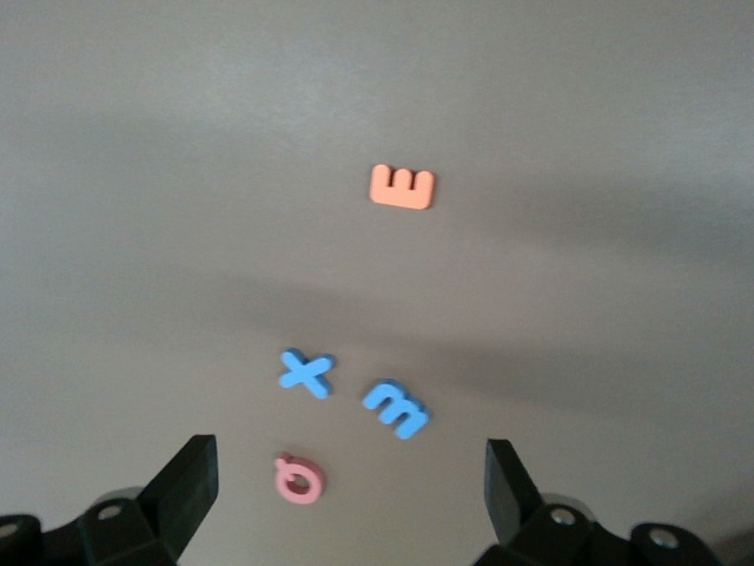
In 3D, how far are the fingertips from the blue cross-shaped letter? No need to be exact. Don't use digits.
Thirteen centimetres
